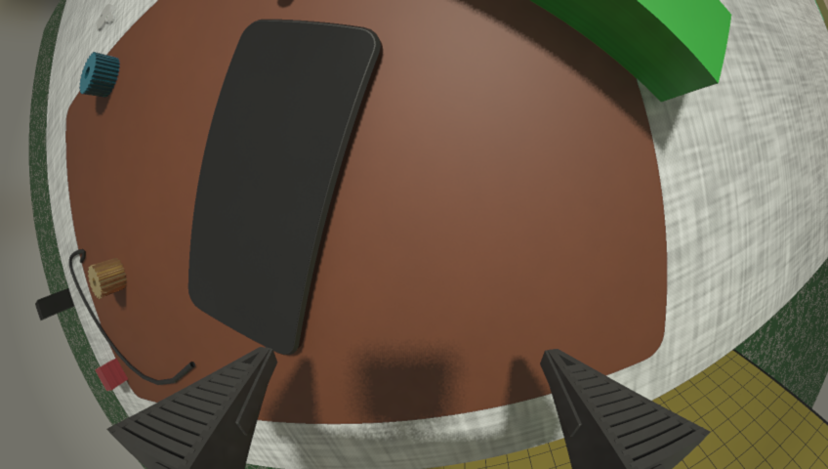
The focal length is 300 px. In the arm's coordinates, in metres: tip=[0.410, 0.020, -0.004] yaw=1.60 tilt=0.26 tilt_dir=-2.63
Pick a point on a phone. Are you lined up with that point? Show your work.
Phone: at (276, 173)
Where the gripper would land: (419, 317)
Error right in the image ≈ -0.055 m
Error up in the image ≈ 0.058 m
Image right, in the arm's axes = (cos(yaw), sin(yaw)) = (cos(1.60), sin(1.60)) = (-0.029, 1.000)
Image up, in the arm's axes = (-sin(yaw), cos(yaw)) = (-1.000, -0.029)
Move = error right × image right + error up × image up = -0.055 × (-0.029, 1.000) + 0.058 × (-1.000, -0.029) = (-0.056, -0.057) m
Goal = tip + move = (0.410, 0.020) + (-0.056, -0.057) = (0.354, -0.037) m
Length of the move = √((-0.056)² + (-0.057)²) = 0.080 m
Lined up (within 0.02 m)? 0.080 ≥ 0.02, so no
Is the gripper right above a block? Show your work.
Block: at (111, 374)
Where the gripper would land: (419, 317)
Error right in the image ≈ -0.269 m
Error up in the image ≈ -0.097 m
Image right, in the arm's axes = (cos(yaw), sin(yaw)) = (cos(1.60), sin(1.60)) = (-0.029, 1.000)
Image up, in the arm's axes = (-sin(yaw), cos(yaw)) = (-1.000, -0.029)
Move = error right × image right + error up × image up = -0.269 × (-0.029, 1.000) + (-0.097) × (-1.000, -0.029) = (0.105, -0.266) m
Goal = tip + move = (0.410, 0.020) + (0.105, -0.266) = (0.515, -0.246) m
Length of the move = √(0.105² + (-0.266)²) = 0.286 m
Lined up (within 0.02 m)? 0.286 ≥ 0.02, so no
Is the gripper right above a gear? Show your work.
Gear: at (106, 277)
Where the gripper would land: (419, 317)
Error right in the image ≈ -0.203 m
Error up in the image ≈ 0.002 m
Image right, in the arm's axes = (cos(yaw), sin(yaw)) = (cos(1.60), sin(1.60)) = (-0.029, 1.000)
Image up, in the arm's axes = (-sin(yaw), cos(yaw)) = (-1.000, -0.029)
Move = error right × image right + error up × image up = -0.203 × (-0.029, 1.000) + 0.002 × (-1.000, -0.029) = (0.004, -0.203) m
Goal = tip + move = (0.410, 0.020) + (0.004, -0.203) = (0.414, -0.183) m
Length of the move = √(0.004² + (-0.203)²) = 0.203 m
Lined up (within 0.02 m)? 0.203 ≥ 0.02, so no
